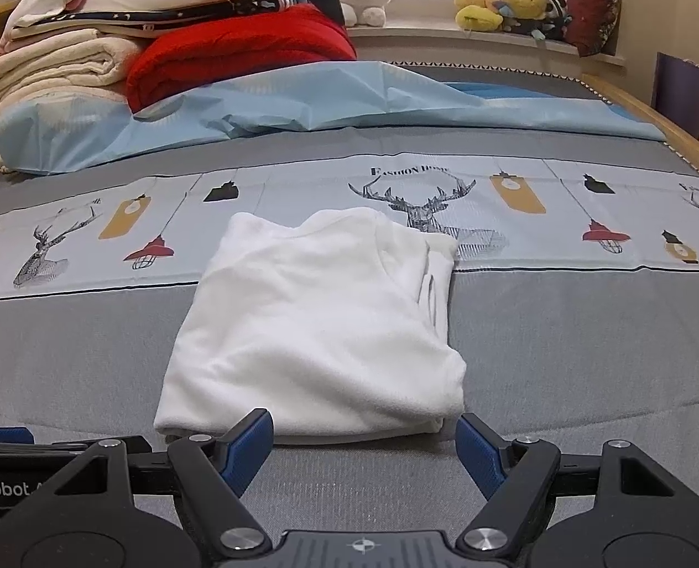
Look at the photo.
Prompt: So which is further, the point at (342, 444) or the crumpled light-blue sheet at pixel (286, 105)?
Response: The crumpled light-blue sheet at pixel (286, 105).

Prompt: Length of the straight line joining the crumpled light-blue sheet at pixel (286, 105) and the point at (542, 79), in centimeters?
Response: 92 cm.

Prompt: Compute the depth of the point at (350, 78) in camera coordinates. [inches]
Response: 32 in.

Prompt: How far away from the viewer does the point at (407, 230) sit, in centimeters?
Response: 43 cm.

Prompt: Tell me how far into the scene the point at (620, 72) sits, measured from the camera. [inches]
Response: 46 in.

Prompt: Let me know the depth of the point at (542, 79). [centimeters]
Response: 118 cm.

